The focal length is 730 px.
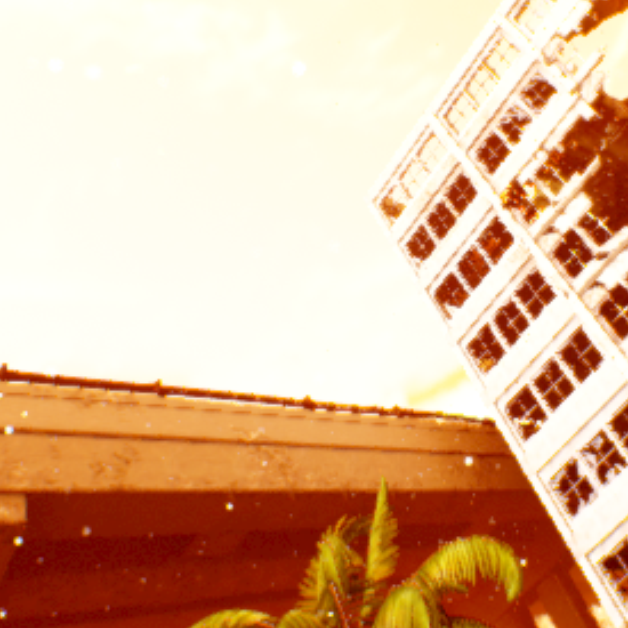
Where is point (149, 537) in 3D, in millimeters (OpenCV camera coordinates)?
(-4508, 6458, 23308)

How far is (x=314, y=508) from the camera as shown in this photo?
2366 centimetres

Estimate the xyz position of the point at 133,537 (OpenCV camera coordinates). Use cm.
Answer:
(-490, 636, 2306)

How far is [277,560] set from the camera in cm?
2531

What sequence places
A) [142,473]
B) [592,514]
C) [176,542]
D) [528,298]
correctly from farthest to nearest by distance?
[528,298]
[176,542]
[592,514]
[142,473]

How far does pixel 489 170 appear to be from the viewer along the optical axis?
3033 cm

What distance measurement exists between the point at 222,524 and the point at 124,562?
9.18 ft

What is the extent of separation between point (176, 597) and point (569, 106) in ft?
68.6

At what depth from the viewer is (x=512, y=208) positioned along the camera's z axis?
26396mm

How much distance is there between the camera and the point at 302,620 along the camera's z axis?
12.5 m

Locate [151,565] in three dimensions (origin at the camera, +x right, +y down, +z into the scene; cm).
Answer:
(-435, 711, 2288)

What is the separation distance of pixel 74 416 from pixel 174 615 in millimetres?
8976

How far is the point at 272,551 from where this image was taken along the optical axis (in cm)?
2524

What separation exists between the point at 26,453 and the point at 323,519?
946 centimetres

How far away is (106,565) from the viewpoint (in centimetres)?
2222

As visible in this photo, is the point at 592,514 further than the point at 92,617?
No

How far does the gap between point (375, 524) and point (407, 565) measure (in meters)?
16.1

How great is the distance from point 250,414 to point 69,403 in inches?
207

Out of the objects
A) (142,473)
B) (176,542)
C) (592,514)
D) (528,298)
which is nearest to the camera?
(142,473)

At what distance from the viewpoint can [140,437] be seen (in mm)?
20772

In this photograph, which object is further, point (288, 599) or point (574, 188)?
point (288, 599)

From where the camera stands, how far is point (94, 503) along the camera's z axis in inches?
775
